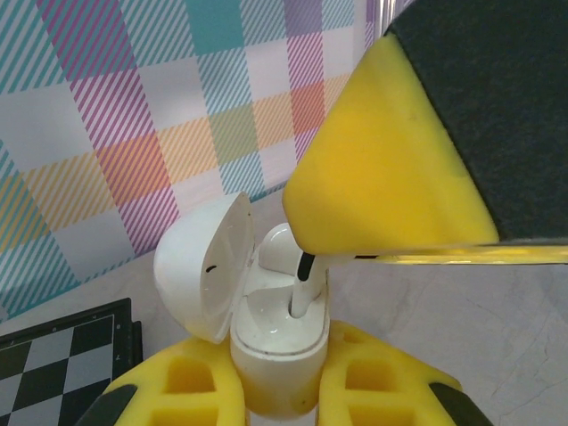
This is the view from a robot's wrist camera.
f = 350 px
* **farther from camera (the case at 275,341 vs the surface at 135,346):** The surface at 135,346.
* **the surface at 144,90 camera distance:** 0.48 m.
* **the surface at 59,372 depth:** 0.32 m.
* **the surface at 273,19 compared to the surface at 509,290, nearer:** The surface at 509,290.
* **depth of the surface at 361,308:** 0.41 m.
